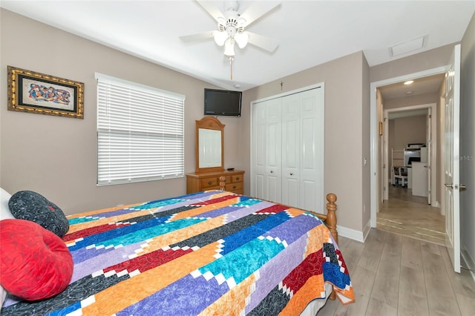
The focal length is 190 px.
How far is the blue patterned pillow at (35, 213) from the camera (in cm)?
109.5
